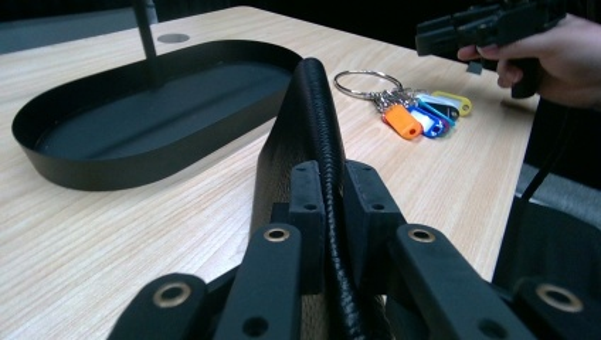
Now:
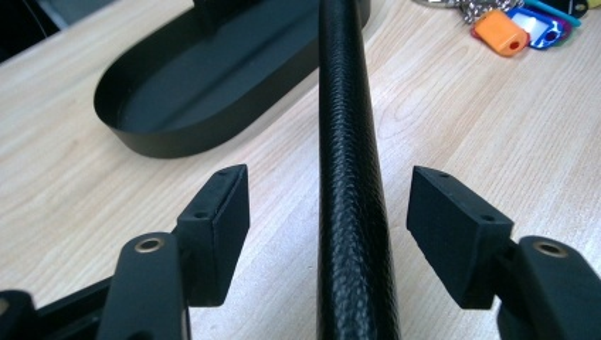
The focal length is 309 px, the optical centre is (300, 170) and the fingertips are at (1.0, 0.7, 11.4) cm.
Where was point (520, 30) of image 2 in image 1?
[416, 121]
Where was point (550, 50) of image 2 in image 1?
[437, 139]
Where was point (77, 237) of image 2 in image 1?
out of view
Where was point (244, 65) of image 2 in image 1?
[186, 117]
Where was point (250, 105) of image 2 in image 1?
[188, 148]
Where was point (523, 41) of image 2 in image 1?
[418, 130]
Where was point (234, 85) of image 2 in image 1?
[174, 132]
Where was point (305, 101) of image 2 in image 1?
[241, 153]
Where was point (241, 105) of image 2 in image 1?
[180, 147]
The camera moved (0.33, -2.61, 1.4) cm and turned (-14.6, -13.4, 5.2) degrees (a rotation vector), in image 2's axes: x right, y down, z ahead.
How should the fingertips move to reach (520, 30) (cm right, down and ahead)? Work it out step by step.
Match in image 1: (416, 121)
Lens distortion: small
Corrected for the turn = (416, 121) rotated by (14.6, 13.4, -5.2) degrees = (514, 5)
Disparity in y = 5 - 30 = -25 px
Pixels from centre = 5 - 170 = -165 px
Depth = (focal length × move down - pixels from centre × move ahead) / disparity = (309 × (-2.61) - (-165) × 1.4) / (-25) = (-806.49 - (-231)) / (-25) = -575.49 / (-25) = 23.0 cm
Right of the camera ≈ 16.6 cm
Down from the camera ≈ -10.6 cm
Offset = (right, down, depth) - fingertips = (16.6, -10.6, 23.0) - (1.0, 0.7, 11.4) = (15.6, -11.3, 11.6) cm
If I closed now, would that point be between the fingertips? no
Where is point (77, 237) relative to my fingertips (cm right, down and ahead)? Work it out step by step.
Match in image 1: out of view, so can't triangulate
Depth ≈ 21.5 cm
Right of the camera ≈ -15.8 cm
Down from the camera ≈ 4.7 cm
Offset = (right, down, depth) - fingertips = (-15.8, 4.7, 21.5) - (1.0, 0.7, 11.4) = (-16.8, 4.0, 10.1) cm
If I closed now, would that point be between the fingertips? no
